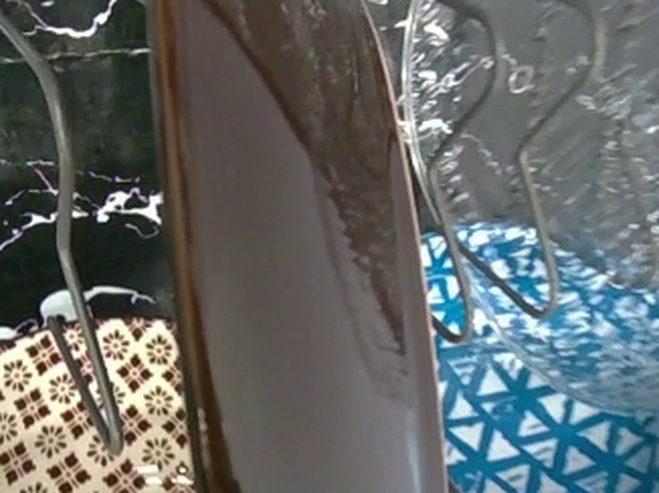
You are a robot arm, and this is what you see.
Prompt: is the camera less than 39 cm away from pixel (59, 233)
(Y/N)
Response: Y

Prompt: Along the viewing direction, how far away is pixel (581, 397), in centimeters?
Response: Approximately 25.4 cm

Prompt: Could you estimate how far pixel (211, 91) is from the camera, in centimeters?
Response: Approximately 8.1 cm

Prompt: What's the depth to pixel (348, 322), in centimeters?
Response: Approximately 8.8 cm

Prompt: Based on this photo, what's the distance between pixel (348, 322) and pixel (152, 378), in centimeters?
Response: Approximately 15.3 cm

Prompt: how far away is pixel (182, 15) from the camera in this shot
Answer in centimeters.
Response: Approximately 8.1 cm

